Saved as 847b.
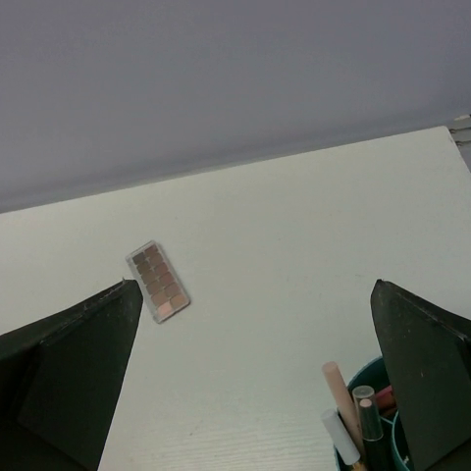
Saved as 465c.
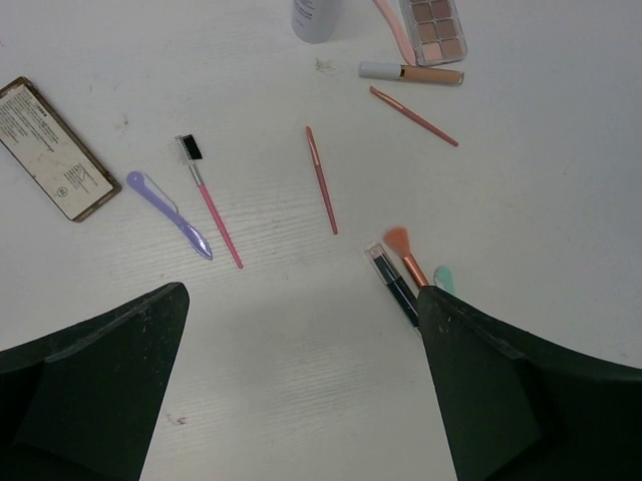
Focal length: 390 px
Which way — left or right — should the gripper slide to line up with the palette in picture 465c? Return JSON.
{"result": "right"}
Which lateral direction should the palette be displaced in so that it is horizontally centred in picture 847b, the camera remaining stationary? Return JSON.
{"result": "right"}
